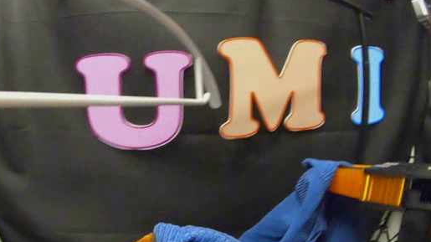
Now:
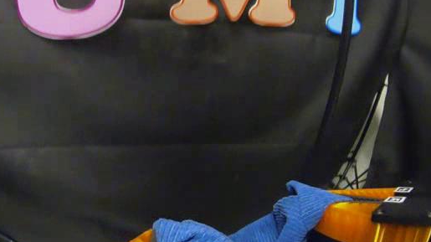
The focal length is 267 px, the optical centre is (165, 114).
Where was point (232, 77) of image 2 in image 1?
[272, 175]
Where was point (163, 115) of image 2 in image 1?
[215, 210]
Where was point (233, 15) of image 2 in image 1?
[272, 126]
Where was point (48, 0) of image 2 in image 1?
[116, 115]
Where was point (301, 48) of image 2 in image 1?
[331, 143]
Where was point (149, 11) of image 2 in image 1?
[202, 127]
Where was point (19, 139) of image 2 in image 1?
[87, 226]
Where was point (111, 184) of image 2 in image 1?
out of view
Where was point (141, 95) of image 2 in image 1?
[197, 194]
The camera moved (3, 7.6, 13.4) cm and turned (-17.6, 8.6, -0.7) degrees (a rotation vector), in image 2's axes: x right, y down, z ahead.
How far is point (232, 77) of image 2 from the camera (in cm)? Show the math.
Match in image 1: (272, 175)
Lens distortion: too large to triangulate
Estimated depth ≈ 62.2 cm
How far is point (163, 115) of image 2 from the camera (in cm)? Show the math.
Match in image 1: (215, 210)
Lens distortion: too large to triangulate
Estimated depth ≈ 64.5 cm
